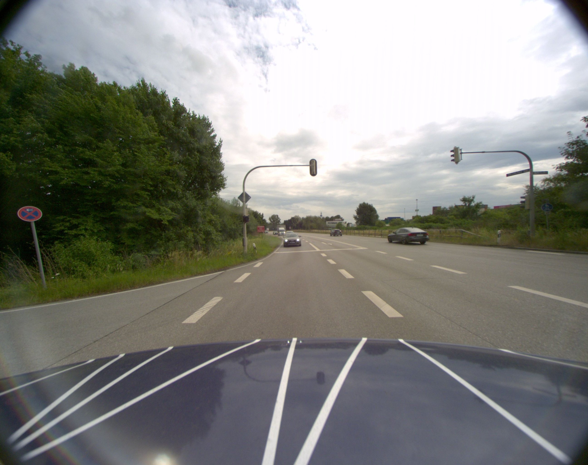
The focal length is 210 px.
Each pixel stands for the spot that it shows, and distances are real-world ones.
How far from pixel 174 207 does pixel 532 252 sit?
19251 millimetres

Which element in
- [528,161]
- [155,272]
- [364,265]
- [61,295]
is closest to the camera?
[61,295]

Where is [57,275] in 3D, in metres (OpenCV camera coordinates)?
(-8.13, 1.39, 7.08)

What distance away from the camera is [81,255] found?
7203 millimetres

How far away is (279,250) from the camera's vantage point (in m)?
19.0

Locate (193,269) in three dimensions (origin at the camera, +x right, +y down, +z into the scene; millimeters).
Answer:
(-4256, 1440, 8623)

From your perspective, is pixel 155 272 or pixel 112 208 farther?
pixel 112 208

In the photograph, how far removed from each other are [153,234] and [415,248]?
17004 millimetres

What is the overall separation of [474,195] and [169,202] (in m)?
56.9

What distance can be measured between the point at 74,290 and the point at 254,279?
17.2 ft

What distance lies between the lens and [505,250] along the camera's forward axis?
1219 cm

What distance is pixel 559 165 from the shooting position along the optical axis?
14.9 metres

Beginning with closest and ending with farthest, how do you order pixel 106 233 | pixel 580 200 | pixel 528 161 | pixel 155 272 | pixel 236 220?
pixel 155 272, pixel 106 233, pixel 528 161, pixel 580 200, pixel 236 220

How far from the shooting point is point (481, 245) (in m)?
14.4

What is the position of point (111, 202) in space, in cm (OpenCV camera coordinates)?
(-802, -140, 899)

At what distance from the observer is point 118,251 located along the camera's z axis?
946 cm

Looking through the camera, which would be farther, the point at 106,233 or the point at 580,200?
the point at 580,200

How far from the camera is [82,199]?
8.81 m

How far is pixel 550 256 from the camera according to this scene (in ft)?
32.4

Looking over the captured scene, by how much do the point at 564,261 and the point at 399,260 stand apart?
20.5ft

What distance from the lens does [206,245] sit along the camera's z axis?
14839 mm

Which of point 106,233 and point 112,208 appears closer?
point 112,208

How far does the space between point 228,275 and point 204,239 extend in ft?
21.8
